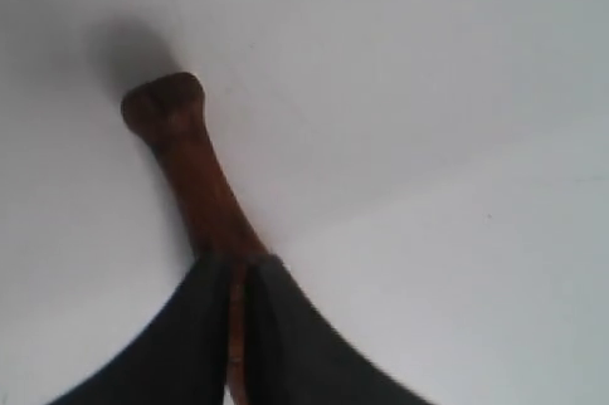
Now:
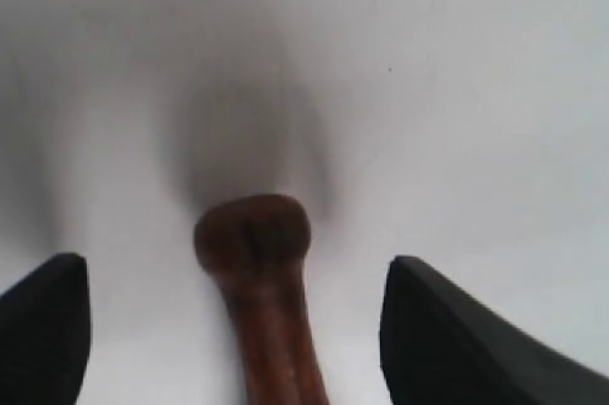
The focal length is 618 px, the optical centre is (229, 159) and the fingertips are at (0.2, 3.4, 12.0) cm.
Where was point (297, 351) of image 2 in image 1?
[206, 167]
